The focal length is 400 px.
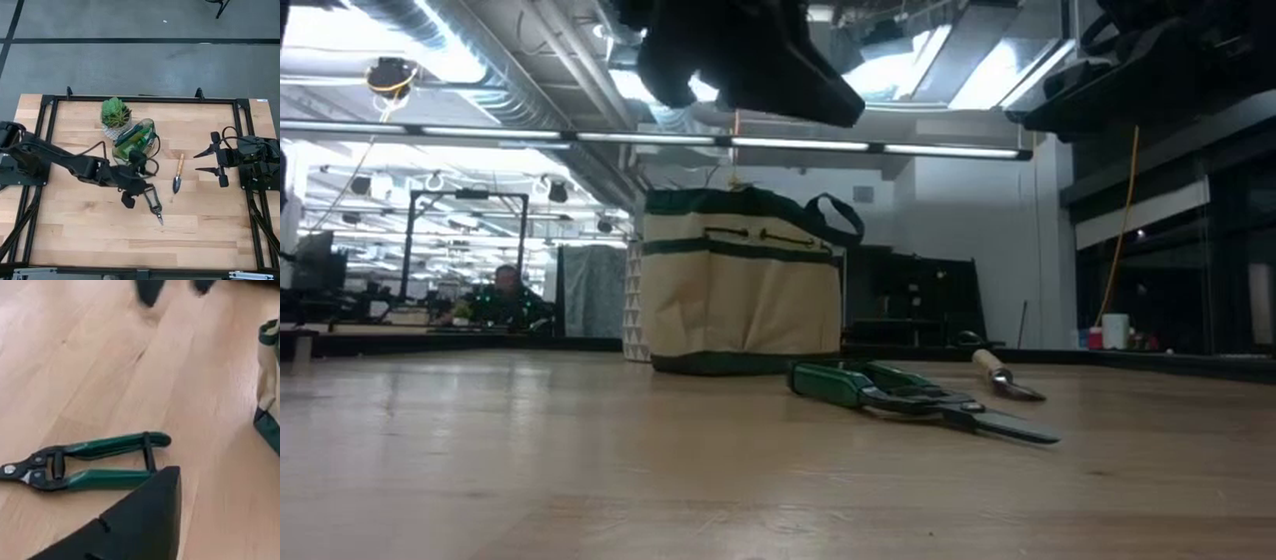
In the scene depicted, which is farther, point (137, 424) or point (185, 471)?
point (137, 424)

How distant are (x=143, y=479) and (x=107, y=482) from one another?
0.094ft

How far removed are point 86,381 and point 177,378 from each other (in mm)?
97

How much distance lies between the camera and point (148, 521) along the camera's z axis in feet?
0.245

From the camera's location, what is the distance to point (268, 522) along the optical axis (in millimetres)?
316

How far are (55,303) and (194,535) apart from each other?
0.361 m

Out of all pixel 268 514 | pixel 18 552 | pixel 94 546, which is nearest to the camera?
pixel 94 546

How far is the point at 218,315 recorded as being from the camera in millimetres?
550

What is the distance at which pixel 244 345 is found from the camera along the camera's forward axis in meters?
0.504

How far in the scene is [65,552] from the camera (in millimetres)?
66

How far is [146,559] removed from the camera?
7.3 centimetres

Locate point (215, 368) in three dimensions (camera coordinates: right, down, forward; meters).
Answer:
(0.089, -0.061, 0.462)

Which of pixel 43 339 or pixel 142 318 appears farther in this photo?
pixel 142 318

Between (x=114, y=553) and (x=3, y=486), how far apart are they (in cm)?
28.8

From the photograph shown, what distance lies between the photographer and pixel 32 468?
33.5 cm

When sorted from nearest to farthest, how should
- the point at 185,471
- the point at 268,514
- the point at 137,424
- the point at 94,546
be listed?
1. the point at 94,546
2. the point at 268,514
3. the point at 185,471
4. the point at 137,424

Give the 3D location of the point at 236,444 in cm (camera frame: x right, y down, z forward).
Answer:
(9.4, 2.4, 37.7)

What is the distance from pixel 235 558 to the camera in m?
0.293

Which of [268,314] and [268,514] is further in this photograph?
[268,314]

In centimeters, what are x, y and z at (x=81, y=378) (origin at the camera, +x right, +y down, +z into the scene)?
(-5.8, -4.3, 43.3)

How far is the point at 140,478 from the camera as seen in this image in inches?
12.87

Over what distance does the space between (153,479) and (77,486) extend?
23.7cm

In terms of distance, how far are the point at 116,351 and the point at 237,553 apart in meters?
0.271
